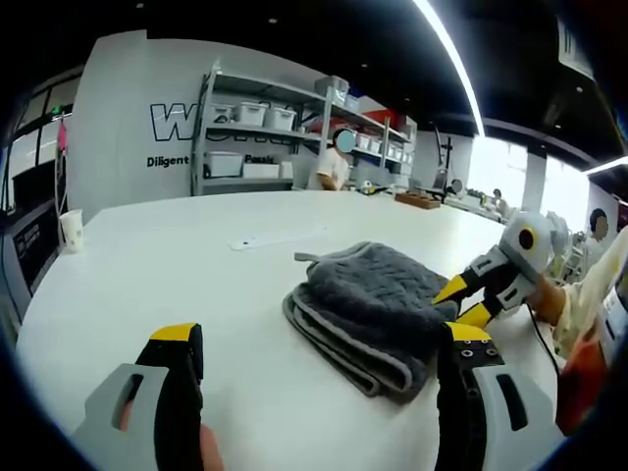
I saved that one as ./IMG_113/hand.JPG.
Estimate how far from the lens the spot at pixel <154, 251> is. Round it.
I'd say 0.31 meters.
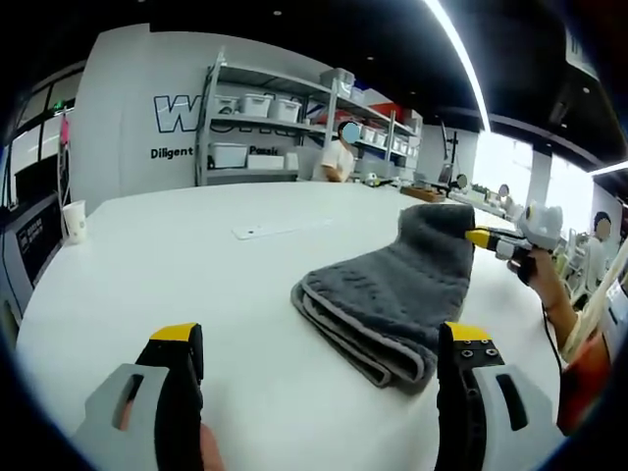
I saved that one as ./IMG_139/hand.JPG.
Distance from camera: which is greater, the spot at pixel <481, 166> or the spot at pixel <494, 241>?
My answer is the spot at pixel <481, 166>.
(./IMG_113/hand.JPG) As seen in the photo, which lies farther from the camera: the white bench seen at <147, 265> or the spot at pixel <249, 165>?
That's the spot at pixel <249, 165>.
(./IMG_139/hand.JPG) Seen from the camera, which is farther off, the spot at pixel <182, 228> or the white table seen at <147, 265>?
The spot at pixel <182, 228>, it's more distant.
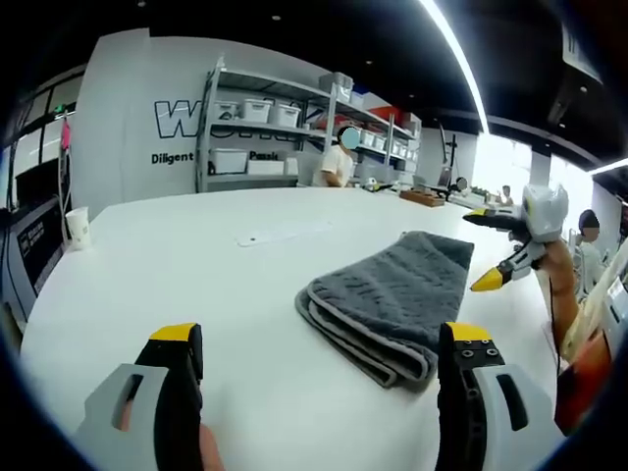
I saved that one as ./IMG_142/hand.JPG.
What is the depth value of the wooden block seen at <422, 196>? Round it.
Approximately 1.24 meters.
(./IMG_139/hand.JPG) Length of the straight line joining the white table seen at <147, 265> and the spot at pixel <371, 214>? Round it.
That's roughly 0.61 meters.
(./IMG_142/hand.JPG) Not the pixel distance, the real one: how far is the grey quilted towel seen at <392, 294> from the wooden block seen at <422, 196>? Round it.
1.20 meters or so.
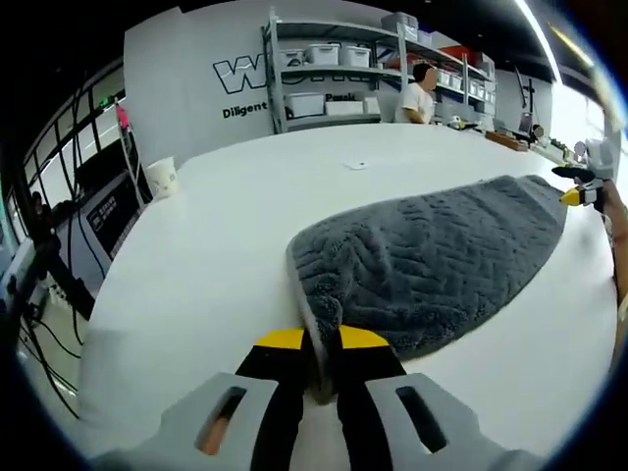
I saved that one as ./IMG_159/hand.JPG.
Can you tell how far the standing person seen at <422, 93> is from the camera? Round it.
Maybe 1.39 meters.
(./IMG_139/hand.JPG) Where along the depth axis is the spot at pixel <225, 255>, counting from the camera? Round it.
That's 0.31 meters.
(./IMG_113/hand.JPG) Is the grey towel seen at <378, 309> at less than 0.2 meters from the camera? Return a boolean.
True
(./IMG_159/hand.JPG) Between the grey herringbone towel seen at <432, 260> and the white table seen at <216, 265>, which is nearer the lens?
The grey herringbone towel is nearer.
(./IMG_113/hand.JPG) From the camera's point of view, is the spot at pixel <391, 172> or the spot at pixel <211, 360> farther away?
The spot at pixel <391, 172> sits farther back.
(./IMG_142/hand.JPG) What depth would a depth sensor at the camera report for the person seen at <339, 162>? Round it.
Looks like 1.91 meters.
